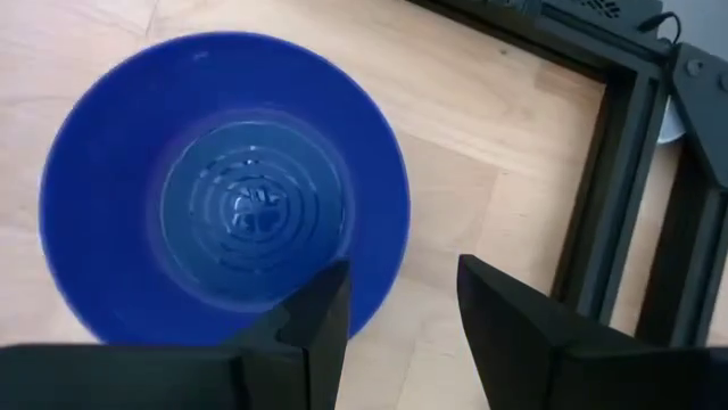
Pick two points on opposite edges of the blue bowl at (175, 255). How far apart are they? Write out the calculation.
True span ≈ 12.6 cm
Edge pixels: (40, 201), (405, 174)
Apparent span = √((405 − 40)² + (201 − 174)²) = 366 px
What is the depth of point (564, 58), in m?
0.189
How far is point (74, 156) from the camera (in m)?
0.122
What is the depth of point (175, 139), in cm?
14.0
